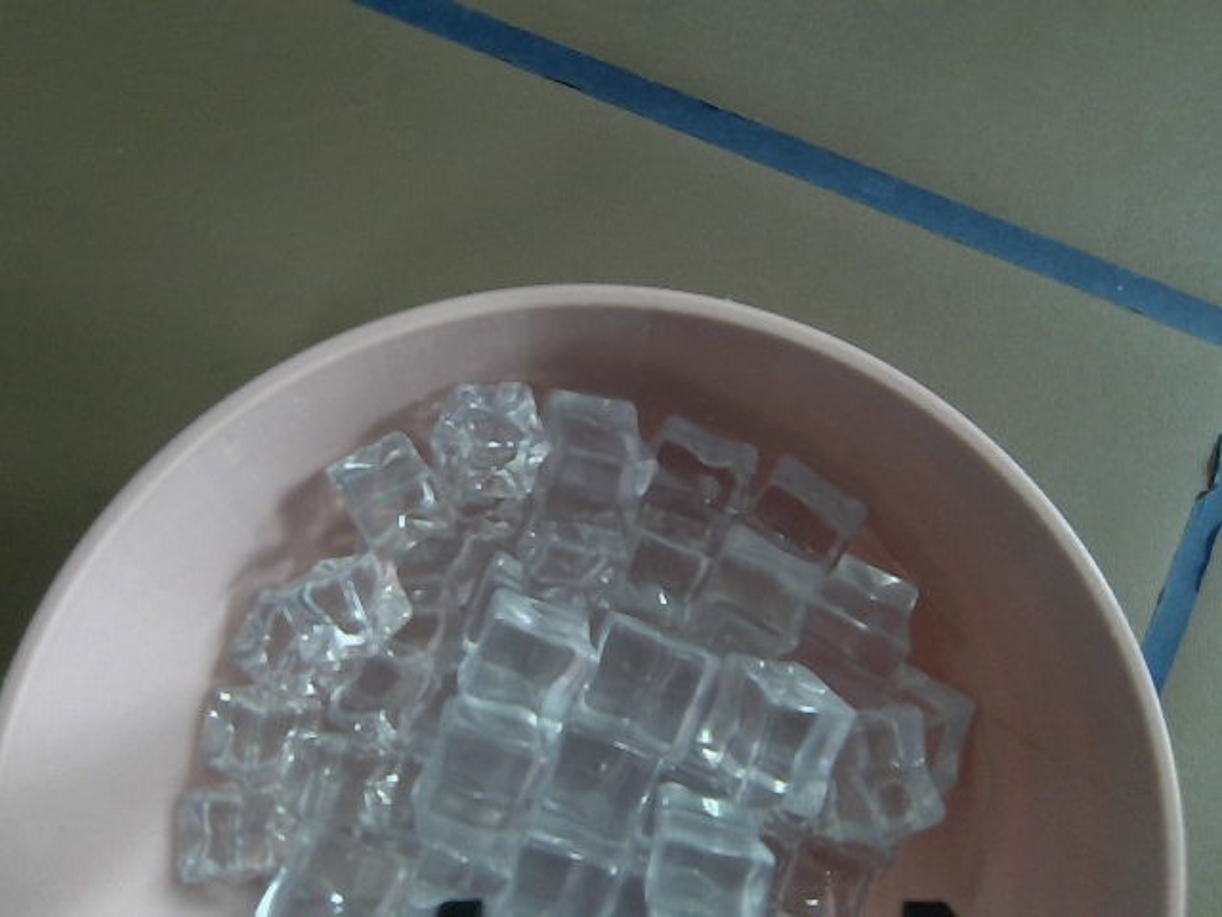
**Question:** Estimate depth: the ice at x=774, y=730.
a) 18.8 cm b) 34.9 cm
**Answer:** a)

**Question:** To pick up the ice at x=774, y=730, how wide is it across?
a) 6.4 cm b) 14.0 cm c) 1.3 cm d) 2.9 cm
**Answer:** d)

